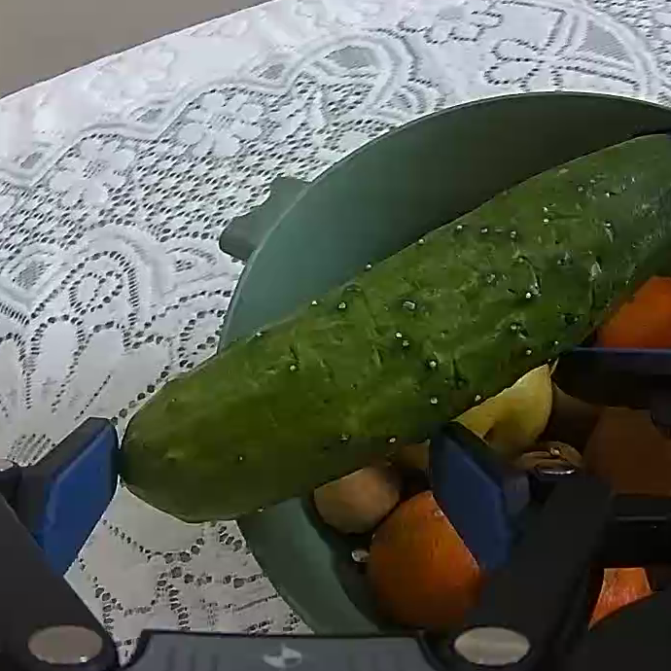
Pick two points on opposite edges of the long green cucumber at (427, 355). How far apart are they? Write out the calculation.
True size ≈ 3.7 cm
Endpoints: (380, 260), (457, 415)
Size in the image = √((457 − 380)² + (415 − 260)²) = 173 px
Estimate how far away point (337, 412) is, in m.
0.135
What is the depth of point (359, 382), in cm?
13.6
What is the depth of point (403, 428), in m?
0.136
